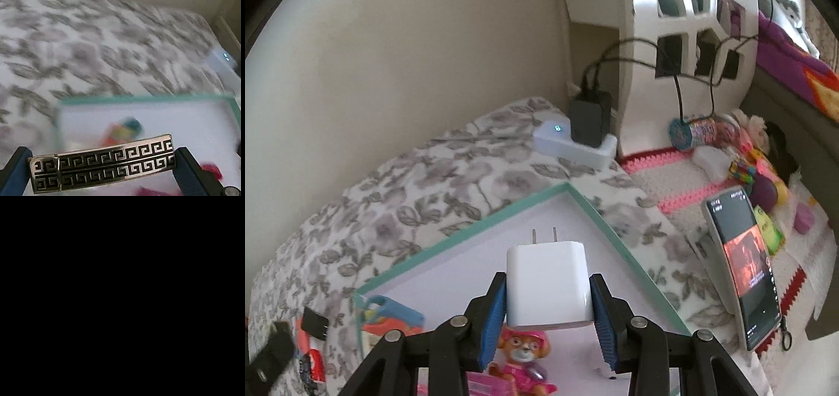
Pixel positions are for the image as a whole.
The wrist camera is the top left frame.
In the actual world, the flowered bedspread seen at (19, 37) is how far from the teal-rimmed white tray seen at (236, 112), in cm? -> roughly 38.4 cm
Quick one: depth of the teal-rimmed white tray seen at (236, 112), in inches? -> roughly 12.5 in
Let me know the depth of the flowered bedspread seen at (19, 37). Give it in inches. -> roughly 12.2 in
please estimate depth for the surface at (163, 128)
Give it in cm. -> roughly 28.3 cm
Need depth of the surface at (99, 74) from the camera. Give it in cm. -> roughly 31.1 cm
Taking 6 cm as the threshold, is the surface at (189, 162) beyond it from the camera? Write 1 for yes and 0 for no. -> 1
